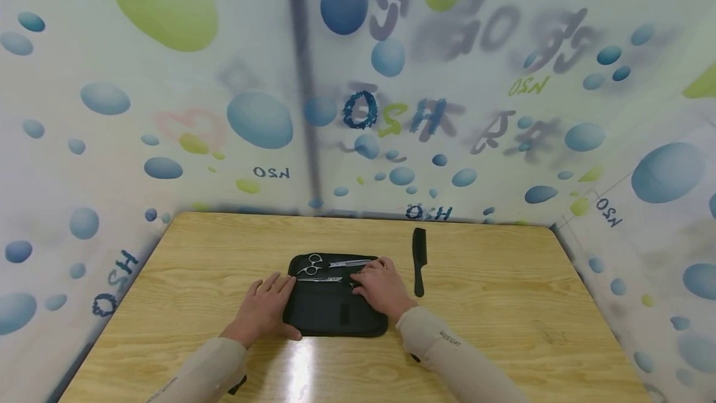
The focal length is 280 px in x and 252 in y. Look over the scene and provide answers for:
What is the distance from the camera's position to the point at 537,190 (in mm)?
621

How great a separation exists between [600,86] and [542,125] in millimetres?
106

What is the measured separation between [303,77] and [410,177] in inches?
13.13

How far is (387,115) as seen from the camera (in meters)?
0.514

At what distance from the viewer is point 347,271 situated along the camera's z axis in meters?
0.625

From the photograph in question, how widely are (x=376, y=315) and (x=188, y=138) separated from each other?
0.535 metres

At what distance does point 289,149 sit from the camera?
580 mm

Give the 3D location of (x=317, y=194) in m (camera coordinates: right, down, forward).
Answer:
(-0.098, -0.019, 0.687)

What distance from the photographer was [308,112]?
508 mm

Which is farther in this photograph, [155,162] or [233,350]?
[155,162]

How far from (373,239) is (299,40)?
0.478 metres

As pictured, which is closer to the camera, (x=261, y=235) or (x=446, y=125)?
(x=446, y=125)

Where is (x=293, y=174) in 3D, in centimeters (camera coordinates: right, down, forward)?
(-14.4, -6.7, 63.7)

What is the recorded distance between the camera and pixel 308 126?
0.532 metres

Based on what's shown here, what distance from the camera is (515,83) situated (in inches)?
18.76

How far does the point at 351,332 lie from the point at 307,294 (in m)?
0.120

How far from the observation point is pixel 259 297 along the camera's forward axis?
511 millimetres

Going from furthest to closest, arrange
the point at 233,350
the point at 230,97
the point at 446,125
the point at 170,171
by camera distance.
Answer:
the point at 170,171
the point at 446,125
the point at 230,97
the point at 233,350

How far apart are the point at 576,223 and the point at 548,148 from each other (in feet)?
0.895

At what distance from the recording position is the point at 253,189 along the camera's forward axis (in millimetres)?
678

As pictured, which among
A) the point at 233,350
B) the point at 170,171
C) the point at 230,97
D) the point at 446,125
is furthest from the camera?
the point at 170,171

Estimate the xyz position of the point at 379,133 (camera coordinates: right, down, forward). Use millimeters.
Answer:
(41, -147, 544)

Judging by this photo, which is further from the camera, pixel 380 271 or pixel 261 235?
pixel 261 235
